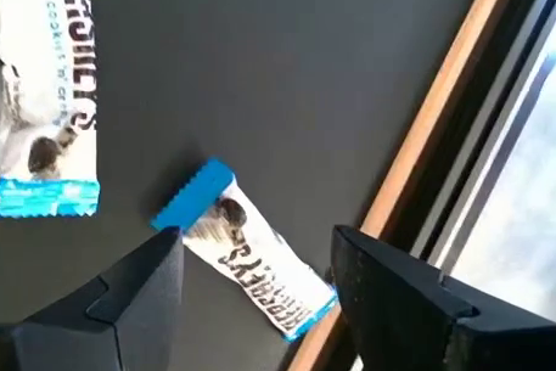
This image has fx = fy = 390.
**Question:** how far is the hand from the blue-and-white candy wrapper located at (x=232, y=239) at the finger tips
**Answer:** 0.036 meters

